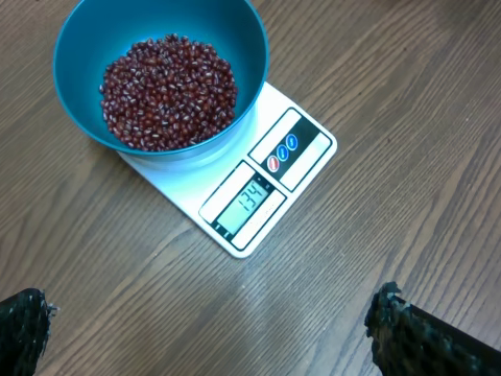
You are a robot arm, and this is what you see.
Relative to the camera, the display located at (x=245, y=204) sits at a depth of 314 millimeters.
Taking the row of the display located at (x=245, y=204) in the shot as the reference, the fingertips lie below it.
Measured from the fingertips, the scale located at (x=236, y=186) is 225 millimeters away.
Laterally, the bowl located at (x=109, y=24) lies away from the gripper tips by 93 millimeters left.
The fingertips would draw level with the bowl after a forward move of 264 millimeters.
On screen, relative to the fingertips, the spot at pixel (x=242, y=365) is lower.
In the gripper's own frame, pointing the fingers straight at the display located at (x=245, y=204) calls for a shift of 31 millimeters right and 78 millimeters down.
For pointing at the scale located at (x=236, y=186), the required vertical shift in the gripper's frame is down.
